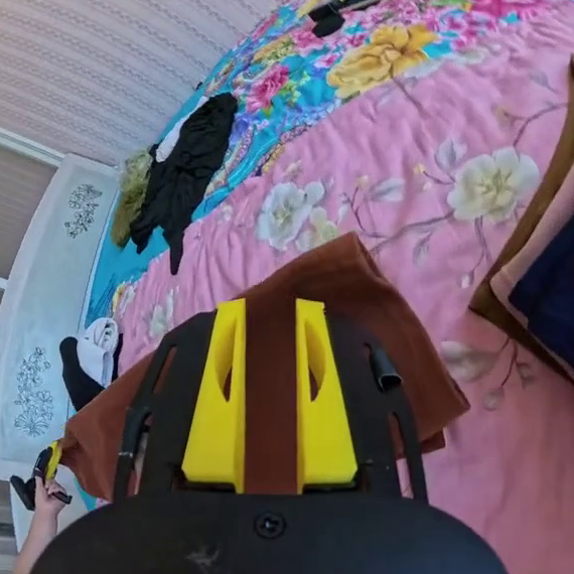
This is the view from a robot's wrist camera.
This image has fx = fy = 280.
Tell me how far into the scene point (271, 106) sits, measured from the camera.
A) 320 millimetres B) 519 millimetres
B
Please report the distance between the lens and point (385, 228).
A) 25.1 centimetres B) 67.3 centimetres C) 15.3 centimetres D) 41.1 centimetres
A
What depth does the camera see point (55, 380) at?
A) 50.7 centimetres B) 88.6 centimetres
B
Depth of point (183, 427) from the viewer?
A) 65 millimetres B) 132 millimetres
A
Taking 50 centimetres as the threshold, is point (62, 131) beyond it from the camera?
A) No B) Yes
B
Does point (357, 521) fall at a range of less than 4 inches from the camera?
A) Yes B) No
A
